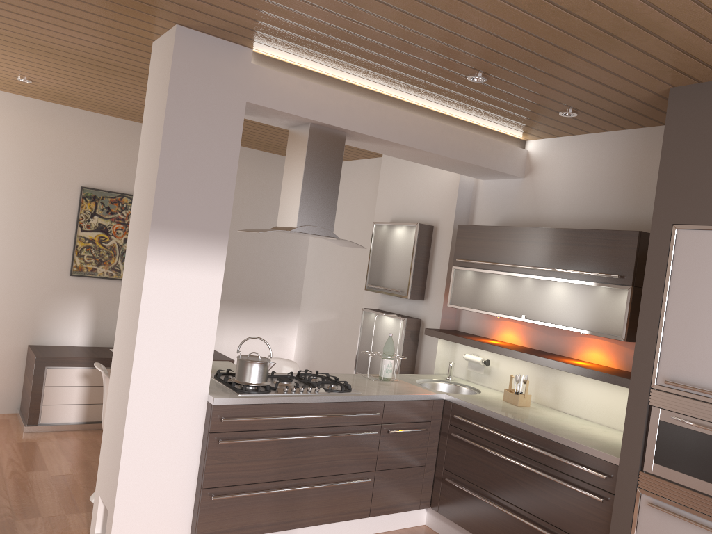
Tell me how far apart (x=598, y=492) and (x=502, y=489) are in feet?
2.08

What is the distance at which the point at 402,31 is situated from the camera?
2.67 meters

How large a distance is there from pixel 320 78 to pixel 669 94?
1.78 metres

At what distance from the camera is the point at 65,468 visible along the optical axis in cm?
428

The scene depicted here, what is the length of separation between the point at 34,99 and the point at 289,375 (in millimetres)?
3378

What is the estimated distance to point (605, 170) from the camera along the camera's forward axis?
3.85 metres

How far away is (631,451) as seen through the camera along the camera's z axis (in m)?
2.90

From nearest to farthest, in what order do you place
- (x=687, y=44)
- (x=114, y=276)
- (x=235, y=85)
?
(x=687, y=44) < (x=235, y=85) < (x=114, y=276)

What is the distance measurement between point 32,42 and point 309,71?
1634 millimetres

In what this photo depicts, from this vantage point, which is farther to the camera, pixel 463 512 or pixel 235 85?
pixel 463 512

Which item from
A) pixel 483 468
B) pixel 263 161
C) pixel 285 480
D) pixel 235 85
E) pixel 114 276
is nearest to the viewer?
pixel 235 85

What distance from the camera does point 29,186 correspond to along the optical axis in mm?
5254

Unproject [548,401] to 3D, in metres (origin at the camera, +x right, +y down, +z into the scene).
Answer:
(1.26, 0.88, 4.02)

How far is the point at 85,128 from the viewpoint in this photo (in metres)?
5.46

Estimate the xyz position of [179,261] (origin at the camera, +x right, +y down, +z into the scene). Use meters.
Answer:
(-0.87, -0.03, 3.05)

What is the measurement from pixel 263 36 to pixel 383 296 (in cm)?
284

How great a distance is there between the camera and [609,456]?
3.04 meters

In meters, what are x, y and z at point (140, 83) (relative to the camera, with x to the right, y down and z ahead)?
(-1.48, -1.25, 4.22)

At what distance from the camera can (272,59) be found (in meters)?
3.27

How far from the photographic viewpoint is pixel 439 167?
4396mm

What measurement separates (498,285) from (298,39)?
2.05 meters
